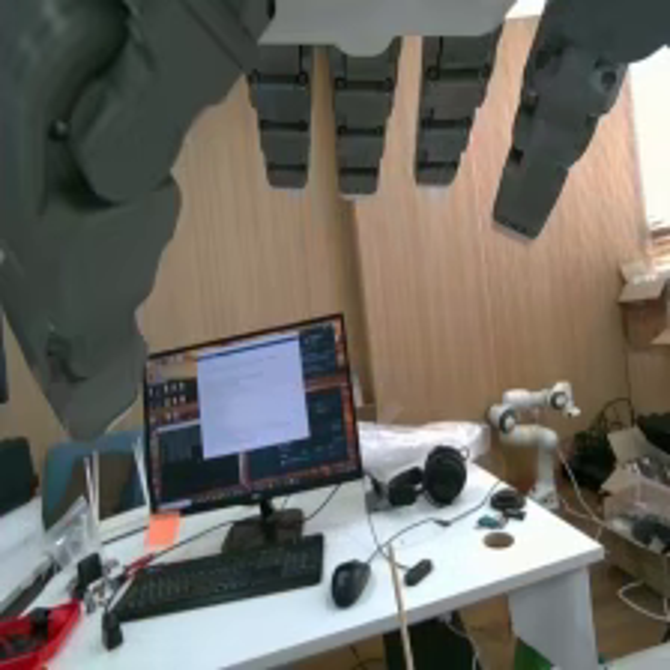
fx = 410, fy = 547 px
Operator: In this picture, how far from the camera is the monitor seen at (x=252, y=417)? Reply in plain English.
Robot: The camera is separated from the monitor seen at (x=252, y=417) by 1031 millimetres.
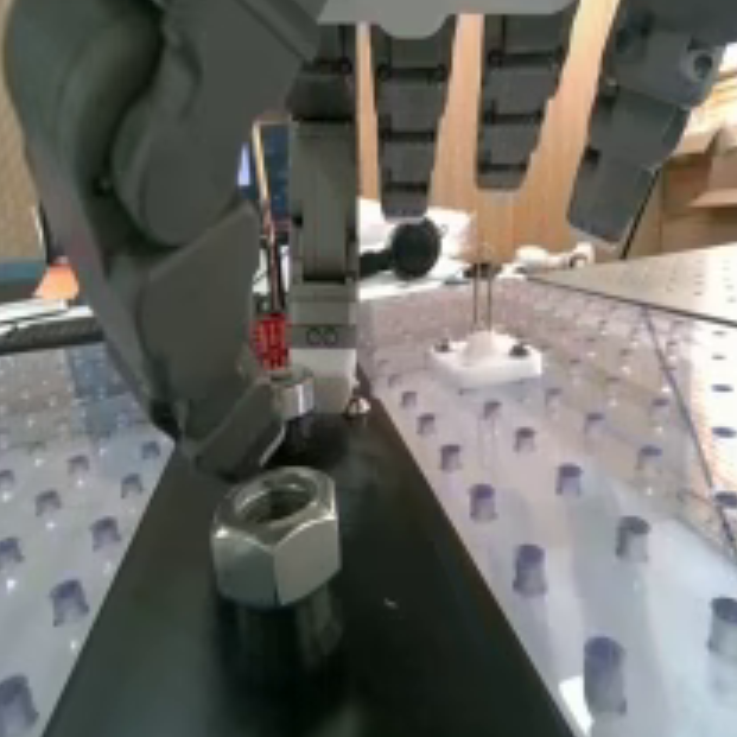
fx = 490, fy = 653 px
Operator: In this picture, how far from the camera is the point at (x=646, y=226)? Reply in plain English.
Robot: The camera is separated from the point at (x=646, y=226) by 2918 millimetres.
